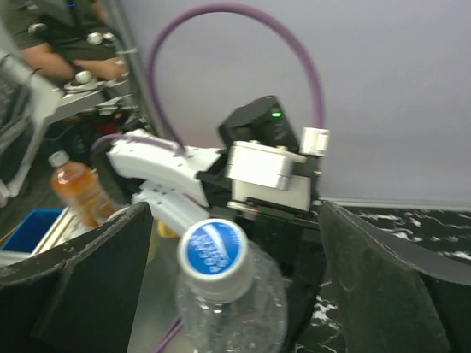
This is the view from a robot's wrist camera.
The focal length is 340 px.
Prompt: In this image, is the white cap located at [214, 254] less than 1 cm from the tips of the fingers?
(A) No
(B) Yes
Response: (A)

Prompt: Tell me the sideways offset of the bottle located at [230, 290] relative to the end effector.
Response: 0.1 cm to the left

